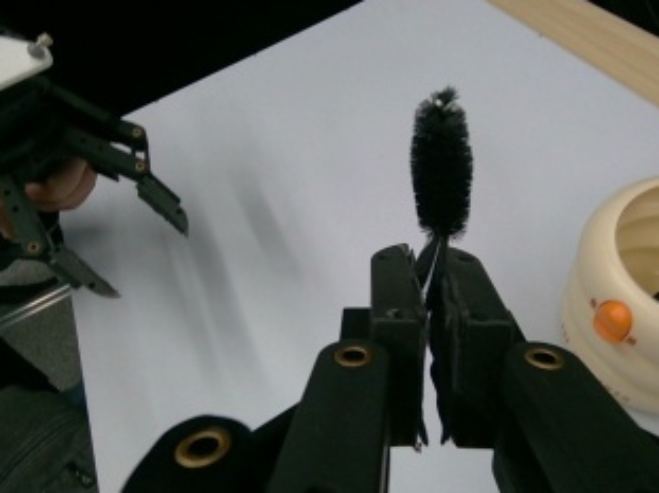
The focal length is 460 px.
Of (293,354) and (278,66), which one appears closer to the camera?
(293,354)

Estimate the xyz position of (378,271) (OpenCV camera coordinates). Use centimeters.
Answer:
(1.0, 0.5, 9.5)

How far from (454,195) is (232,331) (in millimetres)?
287

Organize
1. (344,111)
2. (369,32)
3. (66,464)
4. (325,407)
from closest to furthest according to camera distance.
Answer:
(325,407) < (66,464) < (344,111) < (369,32)

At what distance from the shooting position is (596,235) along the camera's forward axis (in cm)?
20.6

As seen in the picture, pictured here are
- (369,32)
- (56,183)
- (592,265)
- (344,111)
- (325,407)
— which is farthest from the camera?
(369,32)

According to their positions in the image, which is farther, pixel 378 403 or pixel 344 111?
pixel 344 111

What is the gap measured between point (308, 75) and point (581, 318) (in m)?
0.39

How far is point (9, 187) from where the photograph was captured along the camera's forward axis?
27.5cm

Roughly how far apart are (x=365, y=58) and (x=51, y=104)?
312 millimetres

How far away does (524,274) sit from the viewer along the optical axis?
1.011ft

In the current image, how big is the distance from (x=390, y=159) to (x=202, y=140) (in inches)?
8.11

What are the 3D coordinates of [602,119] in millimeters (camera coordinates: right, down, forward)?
(227, -106, 361)

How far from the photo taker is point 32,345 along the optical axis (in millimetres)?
1266

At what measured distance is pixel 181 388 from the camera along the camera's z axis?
1.112ft

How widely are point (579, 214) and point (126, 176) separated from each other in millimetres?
308

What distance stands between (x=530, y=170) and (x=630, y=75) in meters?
0.17

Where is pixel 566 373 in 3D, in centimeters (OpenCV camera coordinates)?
(3.5, 1.9, 6.4)

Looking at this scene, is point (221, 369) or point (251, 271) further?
point (251, 271)

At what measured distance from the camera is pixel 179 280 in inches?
15.54

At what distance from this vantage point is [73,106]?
11.39 inches

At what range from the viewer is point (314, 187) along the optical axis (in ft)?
1.35

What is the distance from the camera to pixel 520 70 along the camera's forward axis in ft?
1.38
